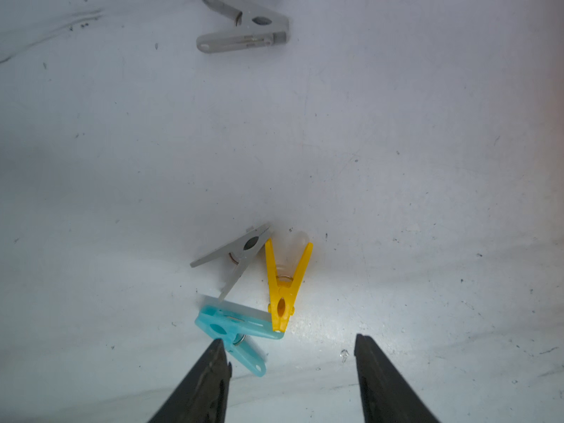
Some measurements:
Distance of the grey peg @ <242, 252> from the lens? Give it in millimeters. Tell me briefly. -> Looks like 151 mm.
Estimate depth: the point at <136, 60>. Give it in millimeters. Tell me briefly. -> Somewhere near 151 mm.
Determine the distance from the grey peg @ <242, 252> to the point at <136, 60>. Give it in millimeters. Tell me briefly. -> Somewhere around 132 mm.
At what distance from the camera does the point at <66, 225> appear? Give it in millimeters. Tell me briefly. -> Depth: 156 mm.
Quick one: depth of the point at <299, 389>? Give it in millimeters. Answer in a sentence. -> The camera is 164 mm from the point at <299, 389>.
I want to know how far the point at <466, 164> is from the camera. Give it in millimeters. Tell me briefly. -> Close to 155 mm.
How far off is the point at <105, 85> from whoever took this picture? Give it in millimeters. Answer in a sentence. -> I'd estimate 152 mm.
